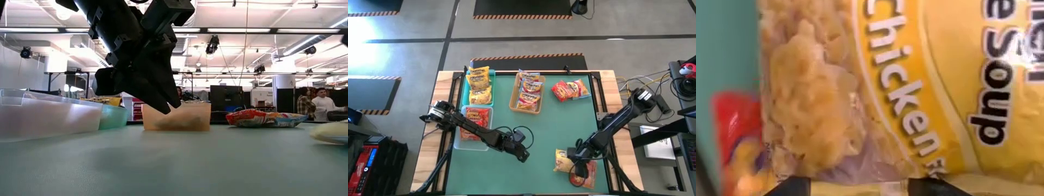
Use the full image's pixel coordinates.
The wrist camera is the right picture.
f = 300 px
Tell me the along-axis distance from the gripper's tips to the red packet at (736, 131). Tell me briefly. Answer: The red packet at (736, 131): 1.5in.
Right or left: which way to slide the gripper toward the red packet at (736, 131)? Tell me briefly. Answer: Left!
